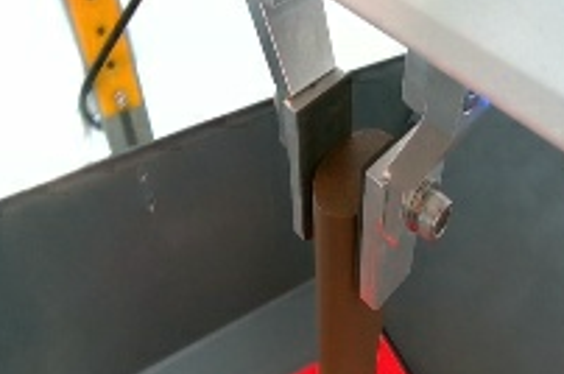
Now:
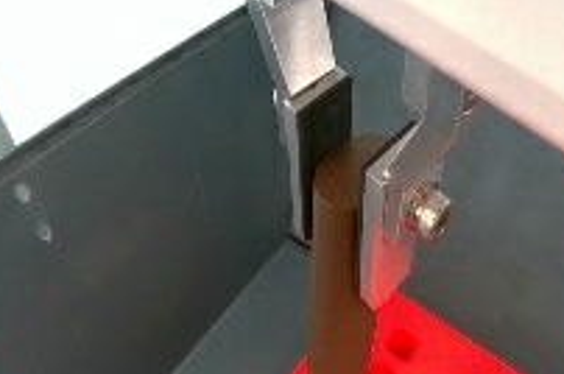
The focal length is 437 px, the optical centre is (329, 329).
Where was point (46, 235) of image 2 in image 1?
[150, 206]
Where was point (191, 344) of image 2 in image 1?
[239, 315]
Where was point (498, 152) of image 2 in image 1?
[518, 279]
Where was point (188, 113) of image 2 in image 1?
[273, 147]
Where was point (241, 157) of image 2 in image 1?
hidden
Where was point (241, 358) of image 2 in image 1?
[271, 344]
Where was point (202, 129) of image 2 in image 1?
[282, 161]
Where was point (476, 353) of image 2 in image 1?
out of view
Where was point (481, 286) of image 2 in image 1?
out of view
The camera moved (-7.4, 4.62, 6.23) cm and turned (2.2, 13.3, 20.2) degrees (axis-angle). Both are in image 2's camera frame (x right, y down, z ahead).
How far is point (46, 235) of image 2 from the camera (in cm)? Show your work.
Same point in image 1: (150, 206)
Lens distortion: small, but non-square pixels can throw off triangulation
Depth ≈ 24.7 cm
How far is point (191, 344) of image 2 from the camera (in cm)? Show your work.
Same point in image 1: (239, 315)
Lens distortion: small
Corrected for the turn = (239, 315) rotated by (-2.2, -13.3, -20.2) degrees = (132, 384)
Disparity in x = 132 - 191 = -59 px
Pixels from centre = 132 - 329 = -197 px
Depth = (focal length × move right - pixels from centre × move ahead) / disparity = (437 × (-7.4) - (-197) × 6.23) / (-59) = (-3233.8 - (-1227.31)) / (-59) = -2006.49 / (-59) = 34.0 cm
